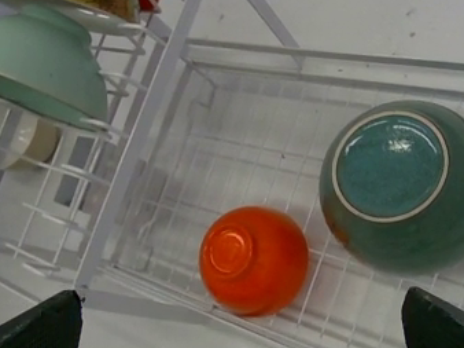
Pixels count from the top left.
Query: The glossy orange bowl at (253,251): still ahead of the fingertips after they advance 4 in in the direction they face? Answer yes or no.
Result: yes
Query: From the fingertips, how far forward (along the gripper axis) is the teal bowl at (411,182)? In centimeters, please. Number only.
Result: 20.9
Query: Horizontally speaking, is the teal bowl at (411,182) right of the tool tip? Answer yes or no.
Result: yes
